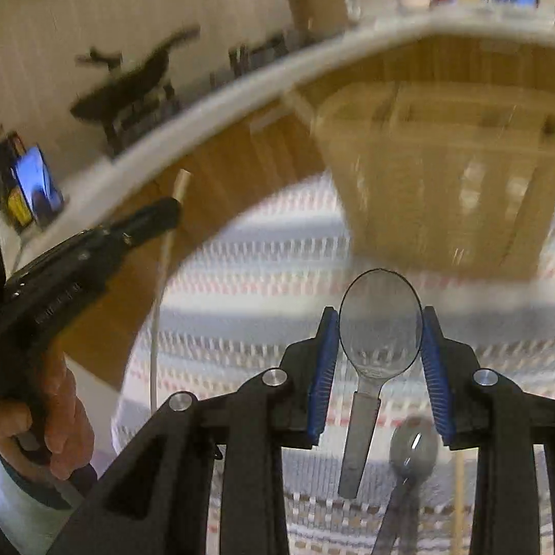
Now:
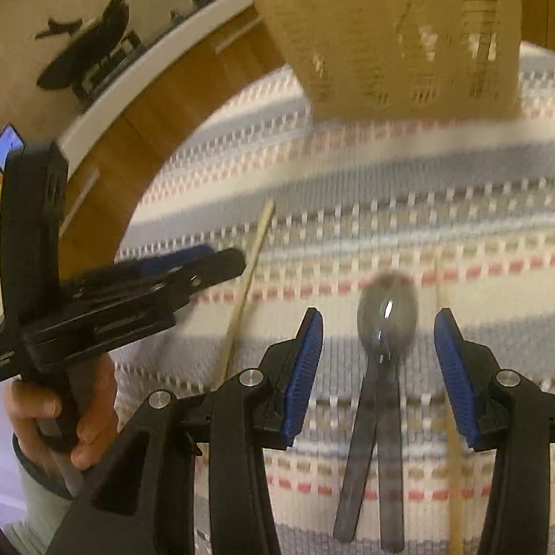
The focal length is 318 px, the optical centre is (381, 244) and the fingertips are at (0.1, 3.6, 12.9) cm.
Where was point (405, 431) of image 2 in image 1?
[421, 530]
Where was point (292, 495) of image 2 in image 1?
out of view
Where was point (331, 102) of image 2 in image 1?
[373, 244]
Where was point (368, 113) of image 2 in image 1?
[406, 260]
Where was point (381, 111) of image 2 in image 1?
[419, 261]
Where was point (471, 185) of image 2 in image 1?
[491, 344]
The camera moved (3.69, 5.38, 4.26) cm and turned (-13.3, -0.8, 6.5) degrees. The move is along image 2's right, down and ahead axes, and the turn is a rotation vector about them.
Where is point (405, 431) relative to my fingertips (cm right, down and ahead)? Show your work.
In image 1: (421, 530)
Lens distortion: too large to triangulate
Estimated depth ~ 14.7 cm
Right of the camera ~ 1.3 cm
Down from the camera ~ 10.0 cm
From the fingertips = (right, down, depth) - fingertips = (1.3, 10.0, 14.7) - (0.1, 3.6, 12.9) = (1.2, 6.4, 1.8) cm
Between the fingers? no
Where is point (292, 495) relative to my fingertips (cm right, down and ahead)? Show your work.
In image 1: out of view, so can't triangulate
Estimated depth ~ 13.9 cm
Right of the camera ~ -5.3 cm
Down from the camera ~ 14.9 cm
From the fingertips = (right, down, depth) - fingertips = (-5.3, 14.9, 13.9) - (0.1, 3.6, 12.9) = (-5.4, 11.3, 1.0) cm
Between the fingers? no
